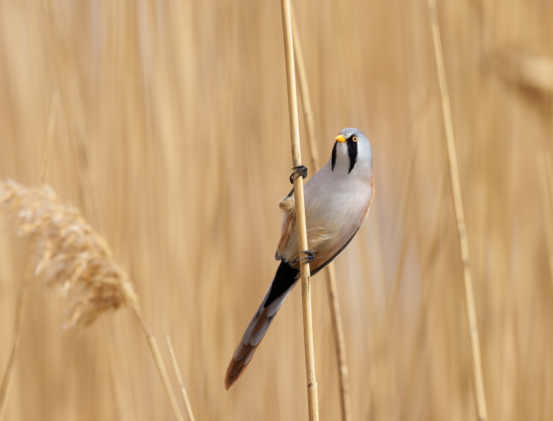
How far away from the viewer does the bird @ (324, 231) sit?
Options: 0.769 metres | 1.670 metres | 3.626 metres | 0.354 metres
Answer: 0.354 metres
